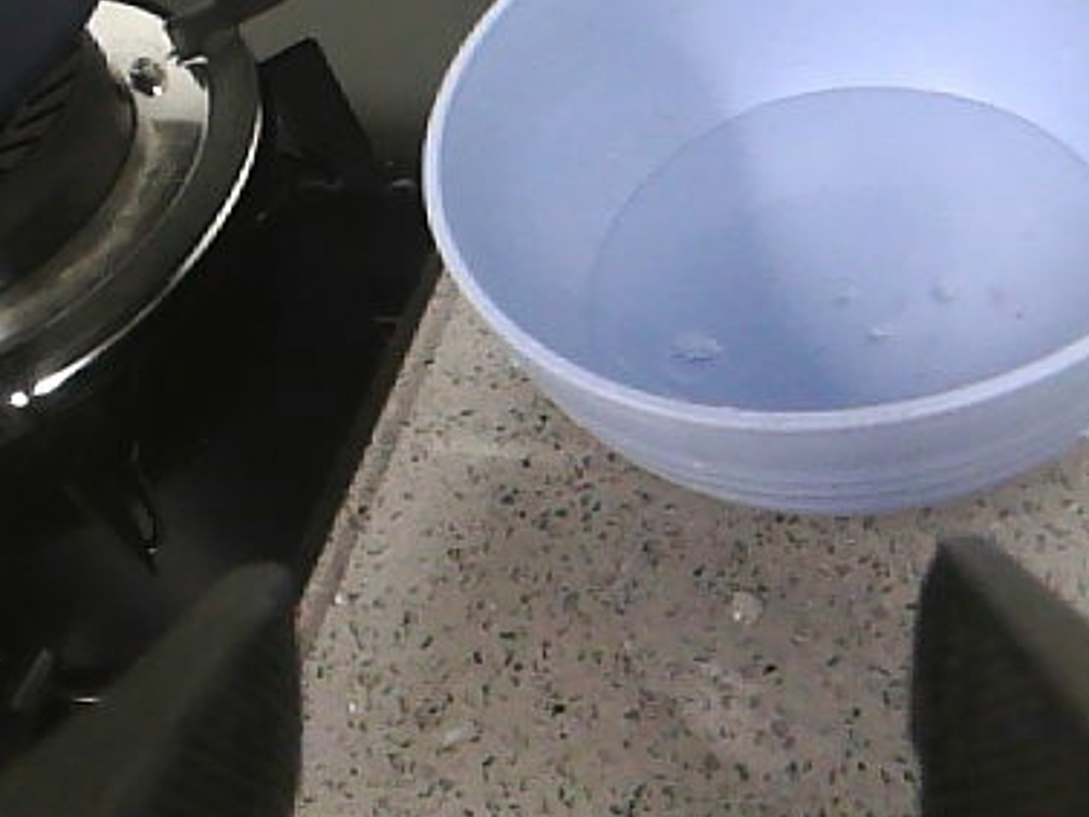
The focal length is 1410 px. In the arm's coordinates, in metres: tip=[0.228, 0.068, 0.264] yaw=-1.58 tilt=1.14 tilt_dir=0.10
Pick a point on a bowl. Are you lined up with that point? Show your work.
Bowl: pixel (842, 171)
Where the gripper would land if it went straight down: below the picture
Error right in the picture ≈ 0.029 m
Error up in the picture ≈ 0.178 m
Picture right, in the arm's axes = (cos(yaw), sin(yaw)) = (cos(-1.58), sin(-1.58)) = (-0.009, -1.000)
Picture up, in the arm's axes = (-sin(yaw), cos(yaw)) = (1.000, -0.009)
Move = error right × picture right + error up × picture up = 0.029 × (-0.009, -1.000) + 0.178 × (1.000, -0.009) = (0.178, -0.031) m
New position = tip + move = (0.228, 0.068) + (0.178, -0.031) = (0.406, 0.037) m
Distance to move = √(0.178² + (-0.031)²) = 0.181 m
Lined up (within 0.02 m)? 0.181 ≥ 0.02, so no
